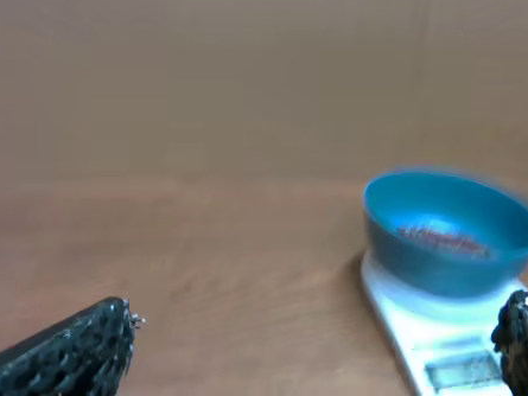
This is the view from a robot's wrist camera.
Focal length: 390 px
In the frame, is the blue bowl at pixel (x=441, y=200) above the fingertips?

Yes.

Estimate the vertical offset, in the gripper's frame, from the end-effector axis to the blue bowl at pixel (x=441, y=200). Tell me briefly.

Go 14.1 centimetres down.

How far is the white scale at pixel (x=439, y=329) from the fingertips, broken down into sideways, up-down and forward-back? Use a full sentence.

Move the gripper 10.3 centimetres to the right, 18.6 centimetres down and 17.2 centimetres forward.

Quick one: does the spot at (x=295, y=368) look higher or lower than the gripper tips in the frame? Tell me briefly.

The spot at (x=295, y=368) is lower in the frame.

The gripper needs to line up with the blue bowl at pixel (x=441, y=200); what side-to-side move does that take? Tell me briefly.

Should be 14.0 centimetres to the right.

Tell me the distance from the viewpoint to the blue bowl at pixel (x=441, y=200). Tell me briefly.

I'd estimate 44.5 centimetres.

